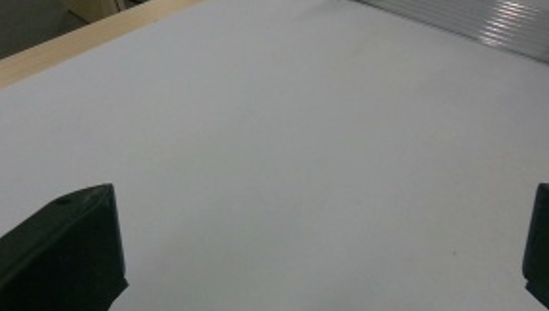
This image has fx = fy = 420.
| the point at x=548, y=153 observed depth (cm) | 26.8 |
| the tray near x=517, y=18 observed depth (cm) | 38.1 |
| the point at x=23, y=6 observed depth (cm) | 212.3 |
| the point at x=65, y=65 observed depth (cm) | 38.0 |
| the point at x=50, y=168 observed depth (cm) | 28.2 |
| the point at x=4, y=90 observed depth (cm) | 35.6 |
